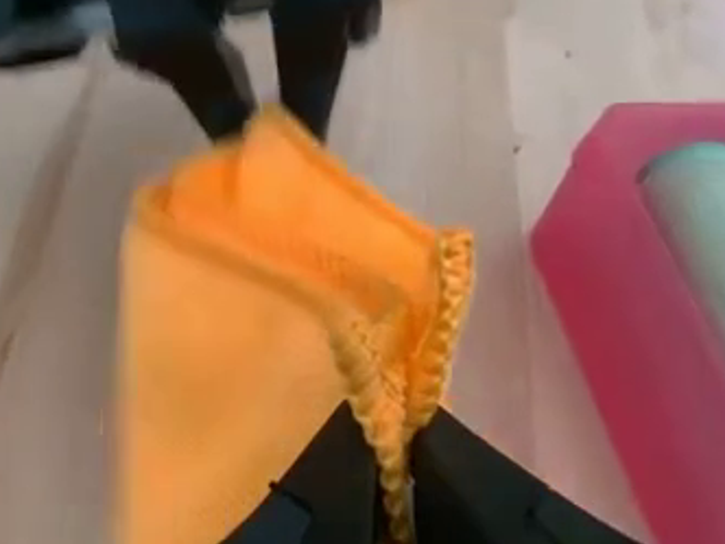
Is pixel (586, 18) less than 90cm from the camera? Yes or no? Yes
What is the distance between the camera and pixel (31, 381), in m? Roughly 0.218m.
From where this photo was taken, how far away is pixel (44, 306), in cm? It's roughly 23.2cm from the lens.
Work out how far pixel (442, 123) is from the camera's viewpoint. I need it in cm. The depth is 33.7cm.
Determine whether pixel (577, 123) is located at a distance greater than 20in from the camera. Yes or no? No
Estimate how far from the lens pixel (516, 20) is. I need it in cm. Approximately 39.5cm.
